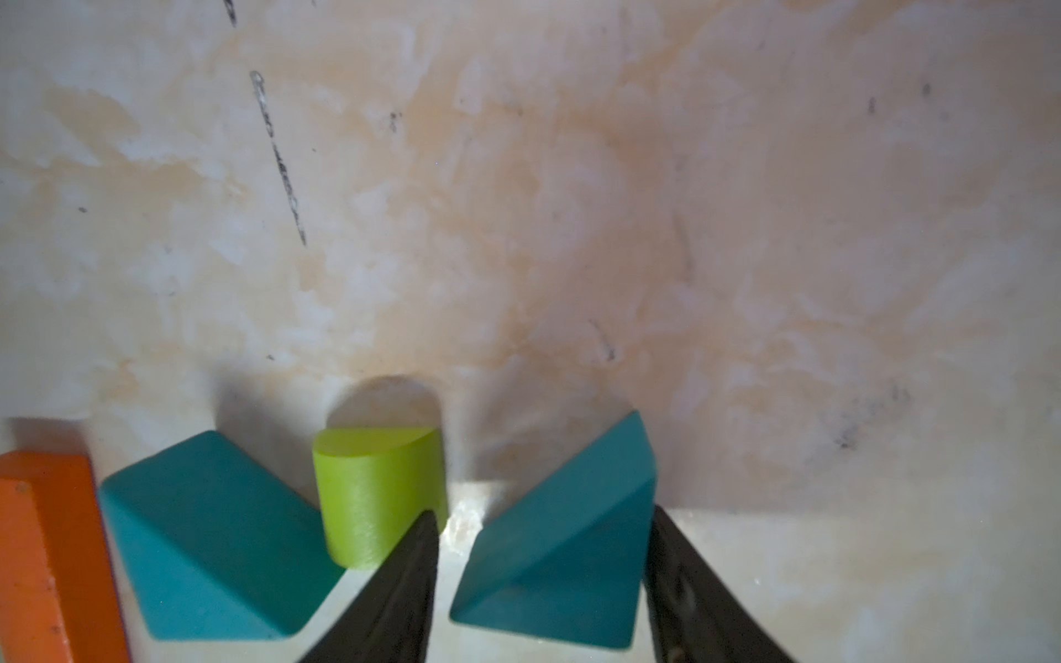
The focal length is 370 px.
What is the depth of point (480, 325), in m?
0.101
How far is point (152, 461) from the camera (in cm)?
9.8
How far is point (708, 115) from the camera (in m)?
0.088
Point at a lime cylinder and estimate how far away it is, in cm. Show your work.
Location: (381, 468)
Endpoints: (320, 500), (445, 490)
Apparent size = √((445 - 320)² + (500 - 490)²) = 125 px
Physical size ≈ 3.2 cm
Distance = focal length · physical size / apparent size = 370 · 3.2 / 125 = 9.5 cm
